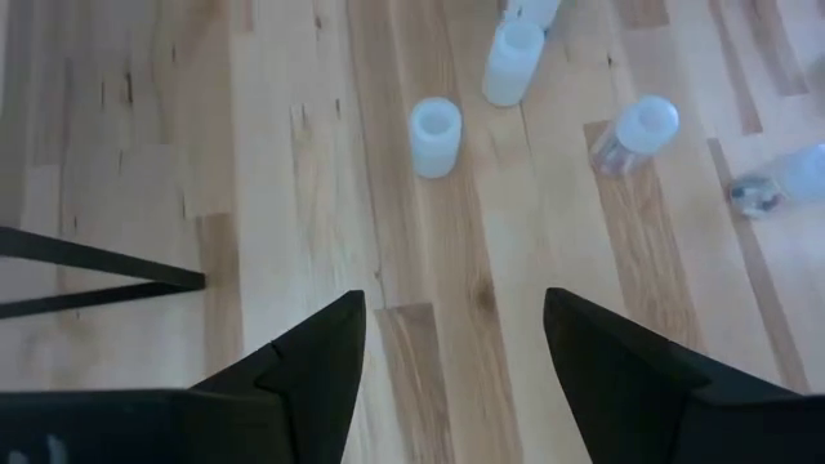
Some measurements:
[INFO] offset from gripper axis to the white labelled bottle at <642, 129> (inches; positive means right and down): [4.9, -1.2]
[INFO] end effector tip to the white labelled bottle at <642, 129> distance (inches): 8.1
